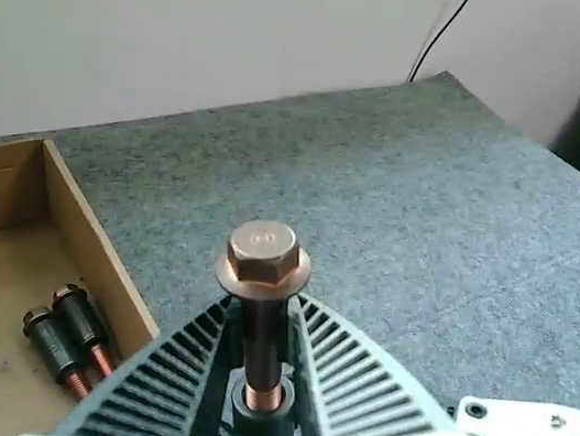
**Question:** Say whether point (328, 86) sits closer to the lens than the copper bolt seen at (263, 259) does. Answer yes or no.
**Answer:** no

